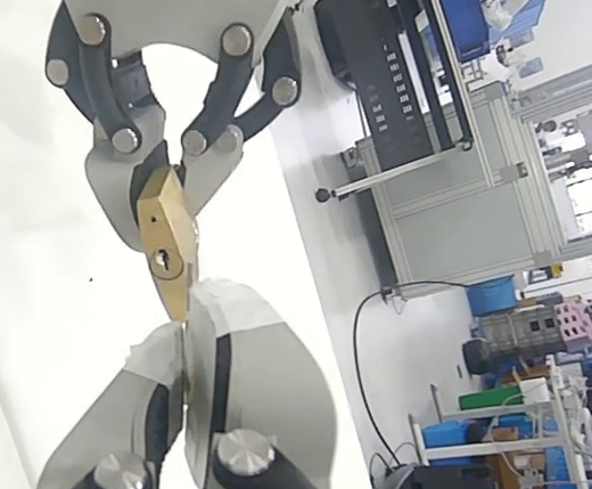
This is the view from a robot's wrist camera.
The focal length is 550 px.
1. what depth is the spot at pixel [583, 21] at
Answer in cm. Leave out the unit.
578.0
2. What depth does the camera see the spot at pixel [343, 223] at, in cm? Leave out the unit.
319.8
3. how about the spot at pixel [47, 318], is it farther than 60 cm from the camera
No.
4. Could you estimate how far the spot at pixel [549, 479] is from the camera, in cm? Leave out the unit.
297.6
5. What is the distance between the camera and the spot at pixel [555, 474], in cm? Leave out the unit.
302.1
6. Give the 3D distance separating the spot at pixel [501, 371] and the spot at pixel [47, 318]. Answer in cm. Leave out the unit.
567.9
